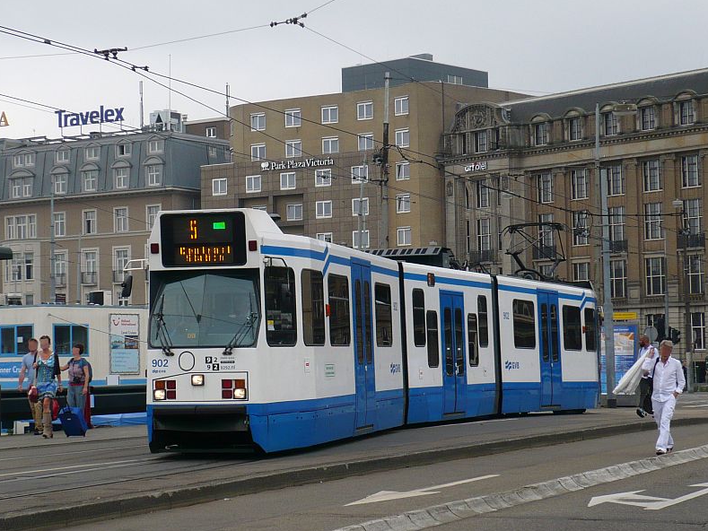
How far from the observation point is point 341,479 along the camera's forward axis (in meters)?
15.7

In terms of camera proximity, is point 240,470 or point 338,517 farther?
point 240,470

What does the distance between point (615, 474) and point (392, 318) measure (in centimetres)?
808

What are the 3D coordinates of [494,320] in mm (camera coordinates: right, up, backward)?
(2816, -1104, -28052)

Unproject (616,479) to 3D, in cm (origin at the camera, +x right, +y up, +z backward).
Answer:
(282, -231, -1519)

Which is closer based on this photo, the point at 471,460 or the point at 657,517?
the point at 657,517

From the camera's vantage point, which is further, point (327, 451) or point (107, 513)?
point (327, 451)

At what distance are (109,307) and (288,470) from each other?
114 ft

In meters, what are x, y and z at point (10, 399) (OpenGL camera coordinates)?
(-6.51, -2.54, -26.25)

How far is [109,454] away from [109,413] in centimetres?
994

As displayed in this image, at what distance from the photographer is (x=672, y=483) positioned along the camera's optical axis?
14807 mm

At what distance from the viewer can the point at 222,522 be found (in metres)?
12.0

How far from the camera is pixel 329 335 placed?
19.6 m

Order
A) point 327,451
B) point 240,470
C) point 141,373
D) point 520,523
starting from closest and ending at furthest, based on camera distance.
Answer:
point 520,523 < point 240,470 < point 327,451 < point 141,373

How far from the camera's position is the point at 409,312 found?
23928 mm

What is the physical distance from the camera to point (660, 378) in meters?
18.7

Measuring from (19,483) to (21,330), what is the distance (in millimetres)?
36280

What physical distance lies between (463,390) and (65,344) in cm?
2496

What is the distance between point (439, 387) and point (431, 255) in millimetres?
3096

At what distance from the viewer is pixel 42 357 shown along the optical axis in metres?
24.5

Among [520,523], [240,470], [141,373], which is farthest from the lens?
[141,373]

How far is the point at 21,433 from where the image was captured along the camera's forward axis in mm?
27149

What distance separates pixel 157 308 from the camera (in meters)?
18.2
